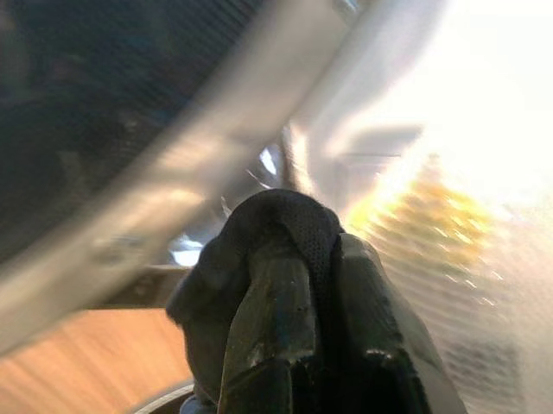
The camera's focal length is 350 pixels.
- Under 5 cm from the camera, the dark fabric at pixel column 276, row 224?
- no
- Tell me the distance between the camera and the spot at pixel column 441, row 148.
- about 15.8 cm
- From this vantage point, how far off is the spot at pixel column 479, row 263?
- about 16.7 cm
- How far away from the viewer does the spot at pixel column 489, row 230 sit?
- about 15.9 cm
- Can you tell me whether the spot at pixel column 501, row 299 or the spot at pixel column 329, row 296 is closer to the camera?
- the spot at pixel column 329, row 296
- i need the depth for the spot at pixel column 428, row 254
- about 17.0 cm
